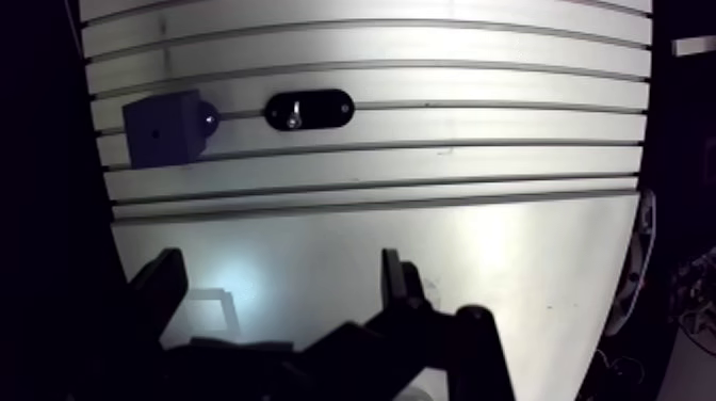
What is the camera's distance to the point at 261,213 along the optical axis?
0.514 metres

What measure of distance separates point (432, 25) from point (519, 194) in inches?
10.05

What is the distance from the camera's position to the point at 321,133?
0.487 m

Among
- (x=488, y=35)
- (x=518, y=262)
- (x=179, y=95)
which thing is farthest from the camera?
(x=518, y=262)

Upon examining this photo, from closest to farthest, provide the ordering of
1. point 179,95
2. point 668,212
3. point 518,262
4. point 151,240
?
point 179,95
point 151,240
point 518,262
point 668,212

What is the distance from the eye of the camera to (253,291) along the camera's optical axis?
0.554 meters

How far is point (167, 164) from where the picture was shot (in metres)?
0.416

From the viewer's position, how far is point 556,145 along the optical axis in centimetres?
51.0

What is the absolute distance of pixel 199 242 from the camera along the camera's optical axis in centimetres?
51.8

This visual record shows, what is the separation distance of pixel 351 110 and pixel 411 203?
0.474ft

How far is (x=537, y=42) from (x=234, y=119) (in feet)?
1.293

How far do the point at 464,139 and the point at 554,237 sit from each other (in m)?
0.207

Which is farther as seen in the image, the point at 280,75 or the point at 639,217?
the point at 639,217

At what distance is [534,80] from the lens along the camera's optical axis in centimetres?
47.2

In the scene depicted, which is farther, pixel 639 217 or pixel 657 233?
pixel 657 233

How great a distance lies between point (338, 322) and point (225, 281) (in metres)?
0.173

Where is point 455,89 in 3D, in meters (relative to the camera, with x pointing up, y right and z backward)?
(0.149, 0.124, -0.473)

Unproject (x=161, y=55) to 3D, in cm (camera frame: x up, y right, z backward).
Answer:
(19.0, -23.5, -43.3)

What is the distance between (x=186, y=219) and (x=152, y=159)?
118 mm

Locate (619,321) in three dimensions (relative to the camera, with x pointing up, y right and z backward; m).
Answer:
(-0.202, 0.489, -0.616)

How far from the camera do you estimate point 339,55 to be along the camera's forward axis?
0.451 meters

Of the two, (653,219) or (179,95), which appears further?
(653,219)

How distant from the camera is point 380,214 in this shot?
0.520 m
